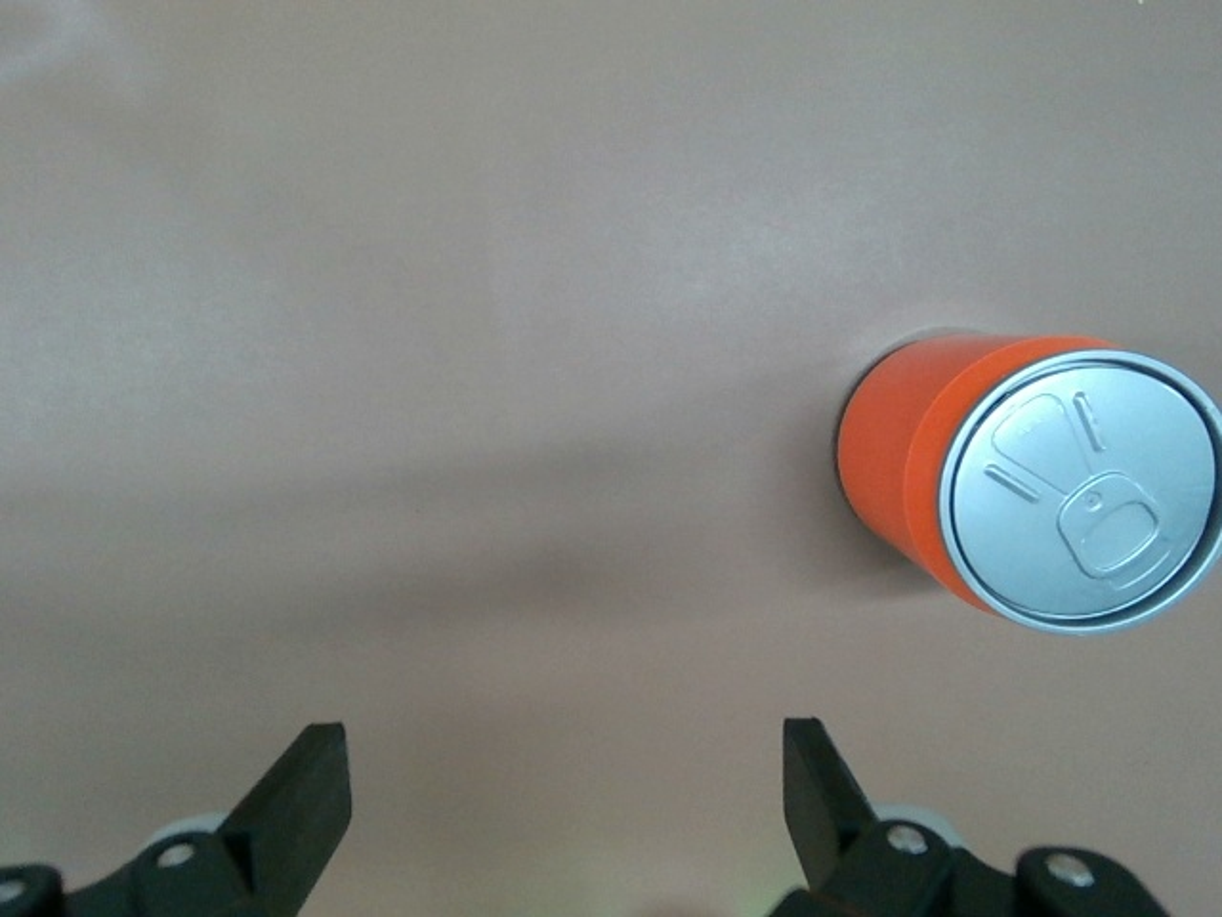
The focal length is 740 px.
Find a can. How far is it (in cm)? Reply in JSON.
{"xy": [1041, 469], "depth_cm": 41.6}
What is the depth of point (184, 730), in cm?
68.7
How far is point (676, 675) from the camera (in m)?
0.66
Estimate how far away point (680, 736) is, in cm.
66.5
